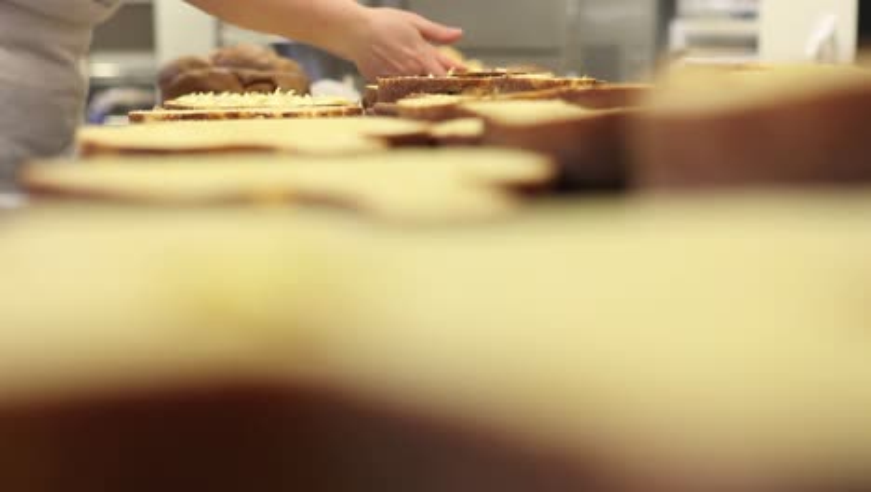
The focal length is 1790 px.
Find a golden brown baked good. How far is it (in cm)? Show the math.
Location: (311, 179)
Endpoints: (21, 179), (549, 179)
Span in the image = 549 - 21 = 528 px
True span ~ 30.0 cm
Depth = focal length * true span / span in the image = 1790 * 30.0 / 528 = 101.7 cm
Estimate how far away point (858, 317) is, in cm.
87.8
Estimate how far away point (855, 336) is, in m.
0.87
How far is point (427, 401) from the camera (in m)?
0.85
